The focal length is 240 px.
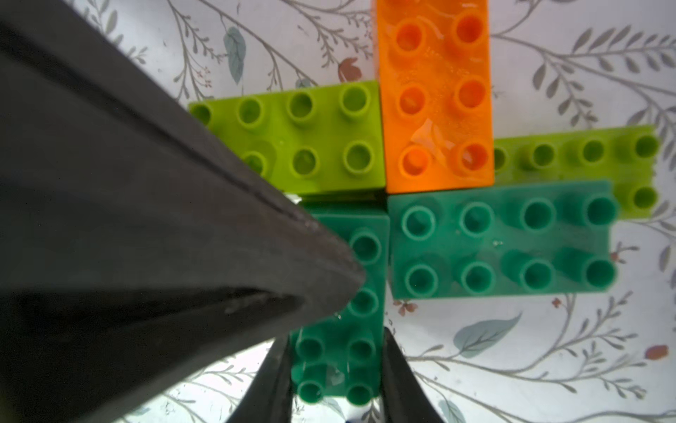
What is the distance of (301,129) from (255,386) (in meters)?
0.08

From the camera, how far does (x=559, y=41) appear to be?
100 millimetres

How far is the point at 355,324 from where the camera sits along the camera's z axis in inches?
3.25

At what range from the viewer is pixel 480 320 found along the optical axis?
0.11m

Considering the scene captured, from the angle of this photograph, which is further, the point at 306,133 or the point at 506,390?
the point at 506,390

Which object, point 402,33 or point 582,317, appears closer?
point 402,33

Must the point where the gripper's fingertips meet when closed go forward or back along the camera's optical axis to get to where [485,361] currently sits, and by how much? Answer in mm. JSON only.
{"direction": "forward", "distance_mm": 19}

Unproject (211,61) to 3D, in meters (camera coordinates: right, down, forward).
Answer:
(-0.060, -0.065, 0.114)

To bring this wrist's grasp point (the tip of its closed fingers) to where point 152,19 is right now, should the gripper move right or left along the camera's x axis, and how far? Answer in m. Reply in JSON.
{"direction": "left", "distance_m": 0.090}

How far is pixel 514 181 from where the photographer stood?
9.5 cm

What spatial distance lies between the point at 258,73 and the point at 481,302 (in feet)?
0.48

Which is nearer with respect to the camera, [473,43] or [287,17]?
[473,43]

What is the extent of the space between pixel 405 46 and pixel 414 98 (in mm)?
17

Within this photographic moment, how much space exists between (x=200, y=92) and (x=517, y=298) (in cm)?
17.7

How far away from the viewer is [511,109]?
104 millimetres

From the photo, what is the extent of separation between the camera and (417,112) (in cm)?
8.4

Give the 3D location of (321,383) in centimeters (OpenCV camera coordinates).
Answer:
(-0.5, 5.8, 8.3)

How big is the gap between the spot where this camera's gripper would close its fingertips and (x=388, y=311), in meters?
0.03

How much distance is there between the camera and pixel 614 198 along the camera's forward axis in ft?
0.24

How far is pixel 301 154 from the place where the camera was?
9.1cm

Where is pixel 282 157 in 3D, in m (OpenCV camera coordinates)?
(-0.020, -0.018, 0.091)

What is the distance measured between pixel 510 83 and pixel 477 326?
0.10 m

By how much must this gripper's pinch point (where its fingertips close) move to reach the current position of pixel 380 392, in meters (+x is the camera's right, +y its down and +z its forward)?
(0.015, 0.010, -0.012)

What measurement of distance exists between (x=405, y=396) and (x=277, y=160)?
80mm

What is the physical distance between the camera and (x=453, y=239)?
0.279 ft
